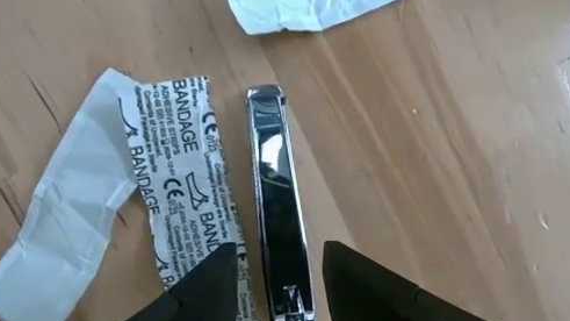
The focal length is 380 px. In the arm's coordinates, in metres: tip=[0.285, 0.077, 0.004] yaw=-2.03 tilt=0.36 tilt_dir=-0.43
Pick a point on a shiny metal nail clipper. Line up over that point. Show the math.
Shiny metal nail clipper: at (274, 178)
Where the gripper would land: (284, 250)
Gap right in the picture ≈ -0.003 m
Gap up in the picture ≈ 0.022 m
Picture right, in the arm's axes = (cos(yaw), sin(yaw)) = (cos(-2.03), sin(-2.03)) = (-0.443, -0.896)
Picture up, in the arm's axes = (-sin(yaw), cos(yaw)) = (0.896, -0.443)
Move = gap right × picture right + gap up × picture up = -0.003 × (-0.443, -0.896) + 0.022 × (0.896, -0.443) = (0.021, -0.007) m
Goal = tip + move = (0.285, 0.077) + (0.021, -0.007) = (0.306, 0.070) m
Distance to move = √(0.021² + (-0.007)²) = 0.022 m
Lined up before the move (within 0.02 m)? 0.022 ≥ 0.02, so no
